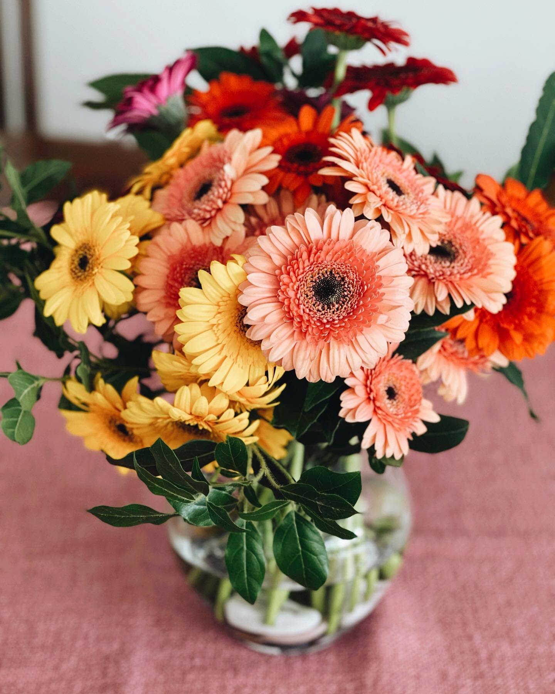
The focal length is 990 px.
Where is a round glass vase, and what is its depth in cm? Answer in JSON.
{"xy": [290, 599], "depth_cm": 78.6}
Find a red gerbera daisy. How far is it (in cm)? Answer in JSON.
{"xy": [392, 78], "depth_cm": 69.6}
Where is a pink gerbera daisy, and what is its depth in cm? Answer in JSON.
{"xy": [325, 293], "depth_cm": 59.2}
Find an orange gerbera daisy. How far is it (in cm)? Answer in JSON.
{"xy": [237, 104], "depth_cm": 75.8}
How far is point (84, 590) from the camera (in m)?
0.851
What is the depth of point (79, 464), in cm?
98.9
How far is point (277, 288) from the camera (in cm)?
58.6
